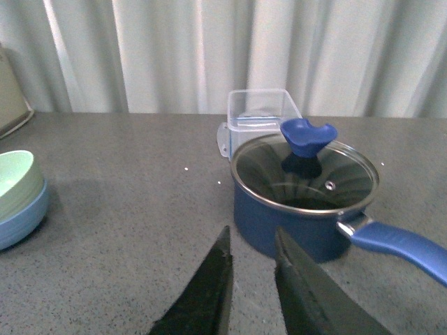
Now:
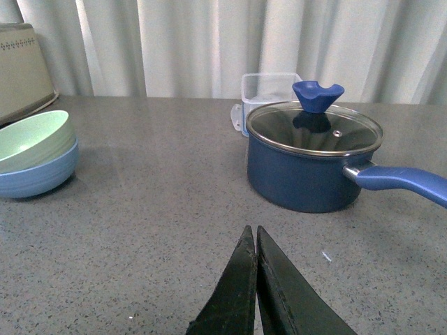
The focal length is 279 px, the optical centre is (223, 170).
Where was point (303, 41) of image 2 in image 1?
[292, 53]
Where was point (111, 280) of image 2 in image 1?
out of view
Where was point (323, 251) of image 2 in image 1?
hidden
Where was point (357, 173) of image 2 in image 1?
[351, 232]
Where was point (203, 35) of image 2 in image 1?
[187, 47]
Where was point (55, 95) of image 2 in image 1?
[30, 112]
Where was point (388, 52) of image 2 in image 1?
[381, 63]
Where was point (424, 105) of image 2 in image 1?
[418, 119]
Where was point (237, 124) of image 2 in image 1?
[223, 149]
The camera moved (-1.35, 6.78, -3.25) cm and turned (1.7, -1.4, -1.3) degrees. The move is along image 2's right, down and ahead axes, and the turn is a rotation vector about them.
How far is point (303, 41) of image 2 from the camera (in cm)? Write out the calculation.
Match in image 1: (292, 53)
Lens distortion: small
With the camera's turn undone = (292, 53) rotated by (-1.7, 1.4, 1.3) degrees = (301, 64)
Disparity in y = 64 − 41 = 23 px
Pixels from centre = 64 − 170 = -106 px
Depth = (focal length × move down − pixels from centre × move ahead) / disparity = (279 × 6.78 − (-106) × (-3.25)) / 23 = (1891.62 − 344.5) / 23 = 1547.12 / 23 = 67.3 cm
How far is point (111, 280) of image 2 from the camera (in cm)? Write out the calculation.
Match in image 1: out of view, so can't triangulate
Depth ≈ 26.7 cm
